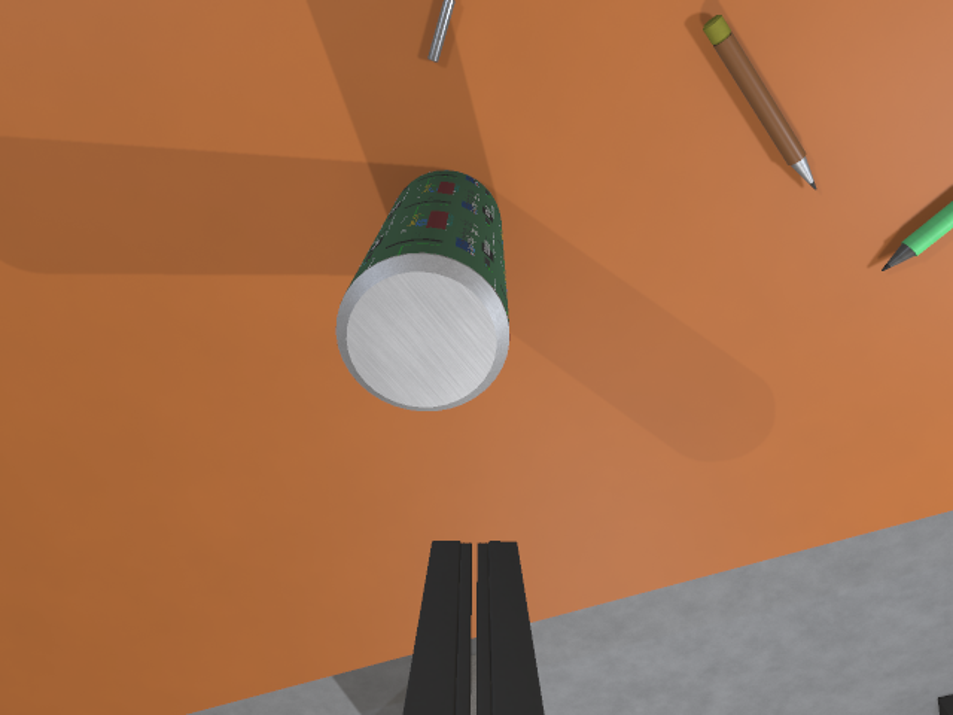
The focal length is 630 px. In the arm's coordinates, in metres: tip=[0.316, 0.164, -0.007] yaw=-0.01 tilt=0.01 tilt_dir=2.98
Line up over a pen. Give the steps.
Pen: at (758, 96)
Going straight down, the gripper lands at: (479, 351)
Gap right in the image ≈ 0.118 m
Gap up in the image ≈ 0.061 m
Image right, in the arm's axes = (cos(yaw), sin(yaw)) = (cos(-0.01), sin(-0.01)) = (1.000, -0.010)
Image up, in the arm's axes = (-sin(yaw), cos(yaw)) = (0.010, 1.000)
Move = gap right · image right + gap up · image up = 0.118 · (1.000, -0.010) + 0.061 · (0.010, 1.000) = (0.119, 0.060) m
Goal = tip + move = (0.316, 0.164) + (0.119, 0.060) = (0.435, 0.224) m
Distance to move = √(0.119² + 0.060²) = 0.133 m
Lined up before moving (within 0.02 m)? 0.133 ≥ 0.02, so no
